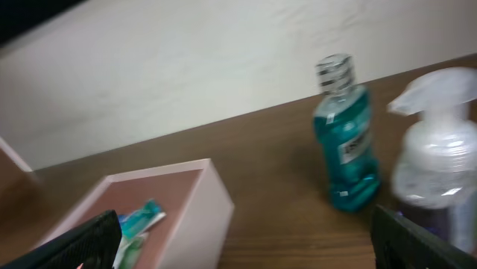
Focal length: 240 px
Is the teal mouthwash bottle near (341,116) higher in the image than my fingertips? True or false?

true

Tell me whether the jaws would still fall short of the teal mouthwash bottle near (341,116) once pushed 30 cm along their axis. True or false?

false

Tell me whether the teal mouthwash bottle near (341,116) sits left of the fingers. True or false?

false

